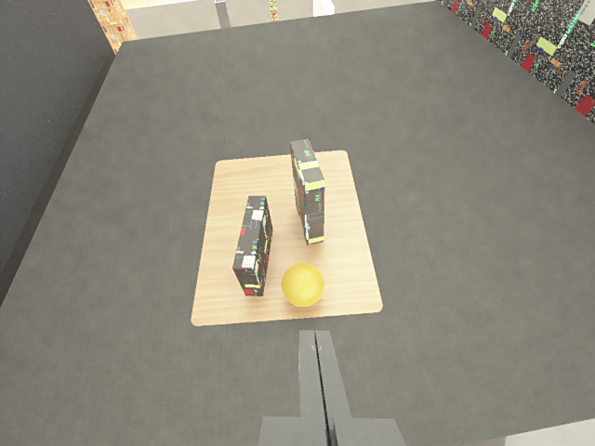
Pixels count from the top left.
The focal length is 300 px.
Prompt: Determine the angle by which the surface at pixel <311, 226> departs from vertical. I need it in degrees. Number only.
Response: 0

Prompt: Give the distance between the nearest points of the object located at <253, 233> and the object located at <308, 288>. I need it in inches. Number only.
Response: 1.1

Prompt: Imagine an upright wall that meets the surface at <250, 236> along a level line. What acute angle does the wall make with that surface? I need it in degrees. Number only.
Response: 90

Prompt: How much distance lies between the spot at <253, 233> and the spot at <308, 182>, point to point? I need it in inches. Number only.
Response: 3.8

